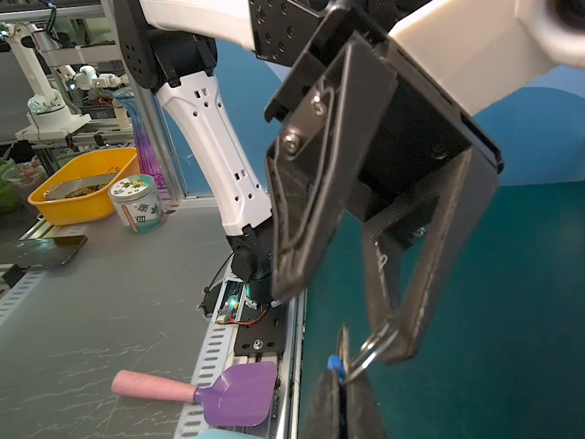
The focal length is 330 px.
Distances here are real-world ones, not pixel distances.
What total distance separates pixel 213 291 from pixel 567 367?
1.722 ft

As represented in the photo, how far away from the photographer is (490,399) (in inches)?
15.37

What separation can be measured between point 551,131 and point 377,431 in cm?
86.6

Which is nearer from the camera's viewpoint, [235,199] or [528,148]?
[235,199]

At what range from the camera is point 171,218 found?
0.79m

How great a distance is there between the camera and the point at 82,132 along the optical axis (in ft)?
4.06

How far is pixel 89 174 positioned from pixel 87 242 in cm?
25.2

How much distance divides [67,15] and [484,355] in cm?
97.4

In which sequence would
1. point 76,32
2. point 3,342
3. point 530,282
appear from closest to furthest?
point 530,282 < point 3,342 < point 76,32

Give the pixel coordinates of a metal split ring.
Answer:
(369, 350)

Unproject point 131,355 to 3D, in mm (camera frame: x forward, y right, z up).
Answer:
(524, -221, -177)

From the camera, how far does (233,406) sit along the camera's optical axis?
0.42 metres

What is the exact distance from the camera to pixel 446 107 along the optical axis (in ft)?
0.39

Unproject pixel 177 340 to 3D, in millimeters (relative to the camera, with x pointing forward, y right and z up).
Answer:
(534, -163, -163)

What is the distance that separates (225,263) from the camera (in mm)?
646

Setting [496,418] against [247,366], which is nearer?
[496,418]

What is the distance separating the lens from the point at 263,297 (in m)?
0.52

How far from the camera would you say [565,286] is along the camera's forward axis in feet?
1.61
